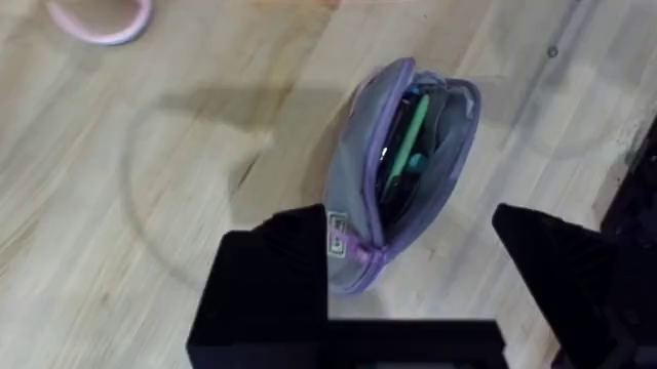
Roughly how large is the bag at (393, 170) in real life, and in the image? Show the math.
True span ≈ 21.0 cm
Opposite edges: (349, 292), (430, 73)
Span in pixels = sqrt((430 - 349)^2 + (292 - 73)^2) = 233 px
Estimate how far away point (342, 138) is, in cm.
33.4
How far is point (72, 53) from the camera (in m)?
0.329
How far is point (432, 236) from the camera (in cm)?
40.1
